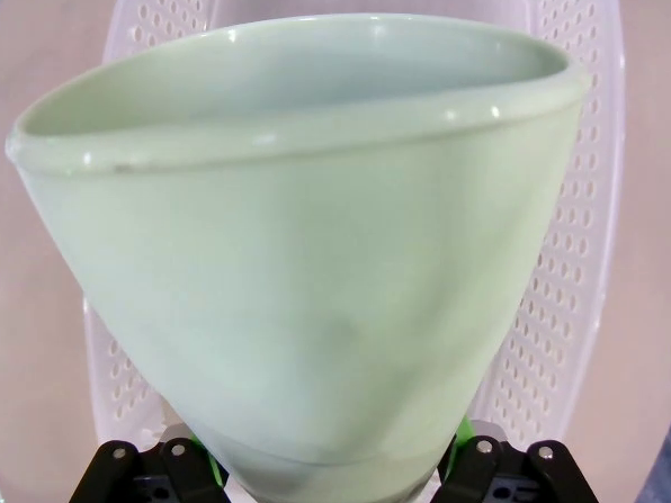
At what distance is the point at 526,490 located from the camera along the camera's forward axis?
8.1 centimetres

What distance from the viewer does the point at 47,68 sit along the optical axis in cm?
21.7

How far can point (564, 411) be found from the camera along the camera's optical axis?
13.8 centimetres

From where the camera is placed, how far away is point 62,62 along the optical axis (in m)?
0.216

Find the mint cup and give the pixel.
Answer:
(311, 257)

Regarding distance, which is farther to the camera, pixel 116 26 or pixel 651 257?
pixel 651 257

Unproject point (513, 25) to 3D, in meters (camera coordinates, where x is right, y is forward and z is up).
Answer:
(0.103, 0.197, 0.133)

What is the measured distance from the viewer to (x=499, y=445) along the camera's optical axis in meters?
0.092

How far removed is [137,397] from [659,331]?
31.7 centimetres

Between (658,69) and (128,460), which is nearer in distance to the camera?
(128,460)

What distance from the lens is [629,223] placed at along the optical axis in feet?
0.666

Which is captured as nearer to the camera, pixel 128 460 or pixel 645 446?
pixel 128 460

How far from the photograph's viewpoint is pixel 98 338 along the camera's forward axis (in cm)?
15.7

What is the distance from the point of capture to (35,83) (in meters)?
0.218

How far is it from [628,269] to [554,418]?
0.123m

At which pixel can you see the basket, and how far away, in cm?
(585, 234), 14.2 cm

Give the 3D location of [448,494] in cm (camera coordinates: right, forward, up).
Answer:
(2.5, 7.6, -5.3)

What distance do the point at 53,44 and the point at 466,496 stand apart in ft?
1.104

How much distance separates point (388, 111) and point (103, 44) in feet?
0.864
